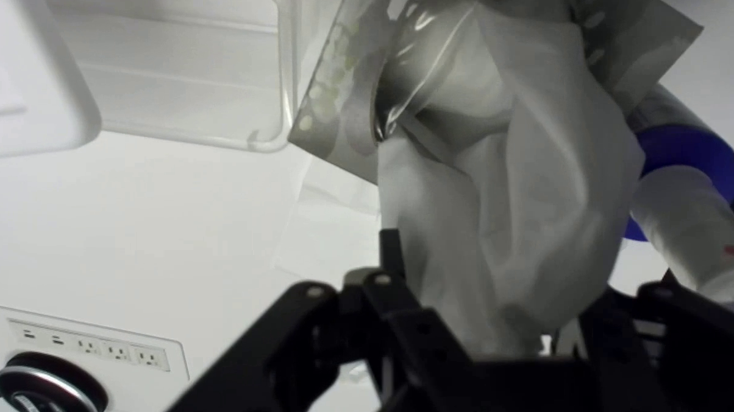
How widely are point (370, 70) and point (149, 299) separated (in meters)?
0.42

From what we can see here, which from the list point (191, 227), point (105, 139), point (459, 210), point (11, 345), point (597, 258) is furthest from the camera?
point (11, 345)

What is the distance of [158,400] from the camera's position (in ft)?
1.95

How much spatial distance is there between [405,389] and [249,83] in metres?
0.22

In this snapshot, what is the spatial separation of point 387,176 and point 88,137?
155 mm

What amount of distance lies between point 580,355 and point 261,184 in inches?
12.58

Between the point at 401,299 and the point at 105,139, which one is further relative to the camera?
the point at 105,139

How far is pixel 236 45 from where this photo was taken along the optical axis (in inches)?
11.74

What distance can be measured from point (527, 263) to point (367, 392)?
0.44 meters

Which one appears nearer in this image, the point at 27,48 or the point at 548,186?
the point at 548,186

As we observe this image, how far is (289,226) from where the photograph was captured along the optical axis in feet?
1.30

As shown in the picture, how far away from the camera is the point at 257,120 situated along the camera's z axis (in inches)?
9.23

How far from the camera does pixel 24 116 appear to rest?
21.7 centimetres

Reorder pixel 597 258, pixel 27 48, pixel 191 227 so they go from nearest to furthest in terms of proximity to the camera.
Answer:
pixel 597 258 → pixel 27 48 → pixel 191 227

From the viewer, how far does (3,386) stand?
586 mm

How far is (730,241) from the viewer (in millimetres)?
134

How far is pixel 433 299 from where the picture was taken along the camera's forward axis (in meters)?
0.13

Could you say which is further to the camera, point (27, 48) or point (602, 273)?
point (27, 48)

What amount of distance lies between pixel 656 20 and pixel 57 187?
1.556 feet

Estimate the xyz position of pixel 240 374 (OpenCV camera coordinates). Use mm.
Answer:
(-25, 34, 89)

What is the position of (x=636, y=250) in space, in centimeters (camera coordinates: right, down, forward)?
(21.3, 3.5, 35.1)

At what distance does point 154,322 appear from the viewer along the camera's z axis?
1.663 ft

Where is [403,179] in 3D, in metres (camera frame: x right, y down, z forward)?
(0.013, -0.010, 0.163)
